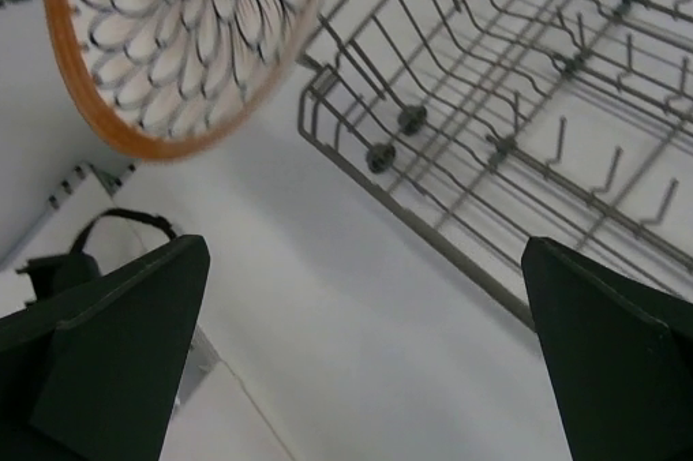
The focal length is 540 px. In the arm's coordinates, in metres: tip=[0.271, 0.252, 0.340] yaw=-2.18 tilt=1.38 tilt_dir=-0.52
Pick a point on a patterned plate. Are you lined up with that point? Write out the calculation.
Patterned plate: pixel (179, 26)
Spot straight below the gripper: (547, 392)
Gap right in the image ≈ -0.097 m
Gap up in the image ≈ 0.131 m
Image right, in the arm's axes = (cos(yaw), sin(yaw)) = (cos(-2.18), sin(-2.18)) = (-0.572, -0.820)
Image up, in the arm's axes = (-sin(yaw), cos(yaw)) = (0.820, -0.572)
Move = gap right × image right + gap up × image up = -0.097 × (-0.572, -0.820) + 0.131 × (0.820, -0.572) = (0.163, 0.005) m
Target = tip + move = (0.271, 0.252) + (0.163, 0.005) = (0.434, 0.257) m
Length of the move = √(0.163² + 0.005²) = 0.163 m
Lined up (within 0.02 m)? 0.163 ≥ 0.02, so no
